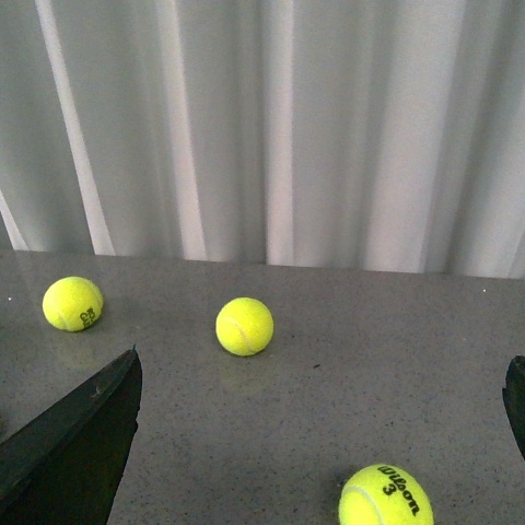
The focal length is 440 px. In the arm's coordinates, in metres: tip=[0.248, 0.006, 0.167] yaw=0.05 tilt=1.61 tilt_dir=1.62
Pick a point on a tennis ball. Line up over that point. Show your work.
Tennis ball: pixel (381, 494)
Where the gripper would land: below the image
Offset right in the image ≈ 0.057 m
Offset up in the image ≈ 0.116 m
Image right, in the arm's axes = (cos(yaw), sin(yaw)) = (cos(0.05), sin(0.05)) = (0.999, 0.050)
Image up, in the arm's axes = (-sin(yaw), cos(yaw)) = (-0.050, 0.999)
Move = offset right × image right + offset up × image up = 0.057 × (0.999, 0.050) + 0.116 × (-0.050, 0.999) = (0.051, 0.119) m
Goal = tip + move = (0.248, 0.006) + (0.051, 0.119) = (0.299, 0.125) m
Length of the move = √(0.051² + 0.119²) = 0.129 m
Lined up already (within 0.02 m)? 0.129 ≥ 0.02, so no
